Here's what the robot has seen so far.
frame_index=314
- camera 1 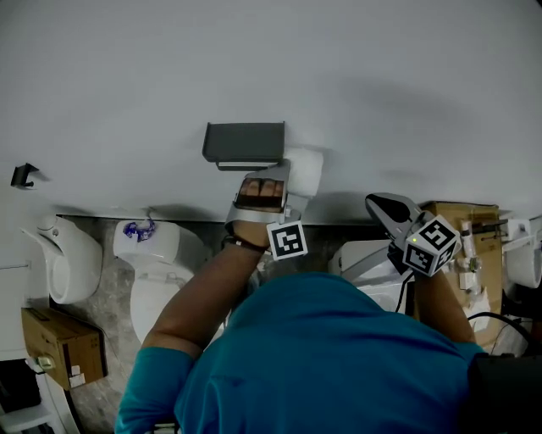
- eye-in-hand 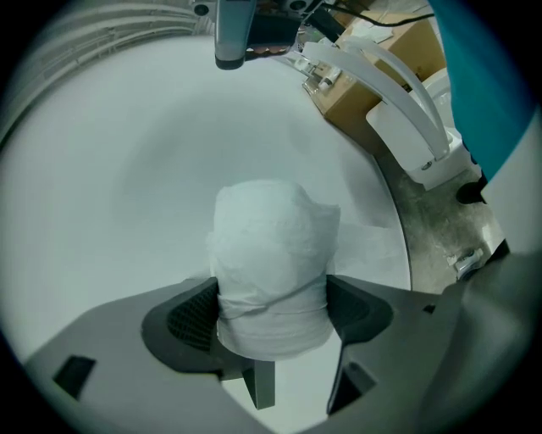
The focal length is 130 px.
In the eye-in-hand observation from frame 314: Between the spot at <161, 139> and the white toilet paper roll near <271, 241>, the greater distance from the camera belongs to the spot at <161, 139>.
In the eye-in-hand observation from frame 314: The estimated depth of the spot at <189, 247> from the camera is 16.2cm.
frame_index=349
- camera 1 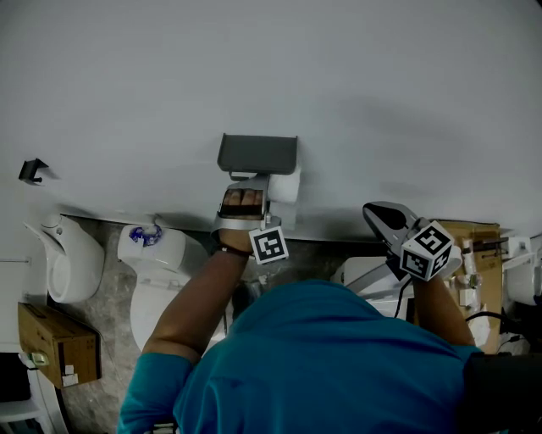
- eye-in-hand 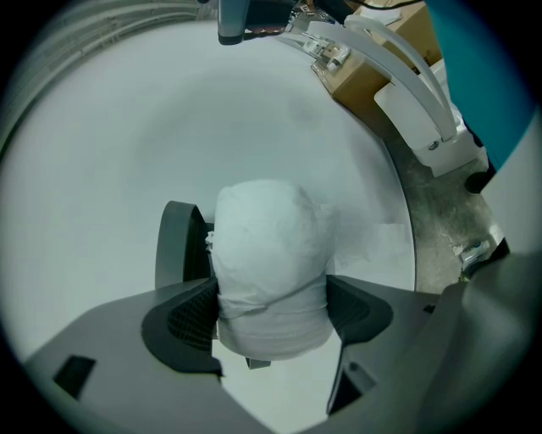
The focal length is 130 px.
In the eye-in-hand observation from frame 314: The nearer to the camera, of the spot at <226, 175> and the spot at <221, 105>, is the spot at <226, 175>.
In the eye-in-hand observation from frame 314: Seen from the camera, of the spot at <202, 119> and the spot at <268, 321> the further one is the spot at <202, 119>.
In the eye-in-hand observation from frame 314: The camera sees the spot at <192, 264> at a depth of 15.5cm.
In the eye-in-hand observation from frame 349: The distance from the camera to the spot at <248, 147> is 23.5cm.
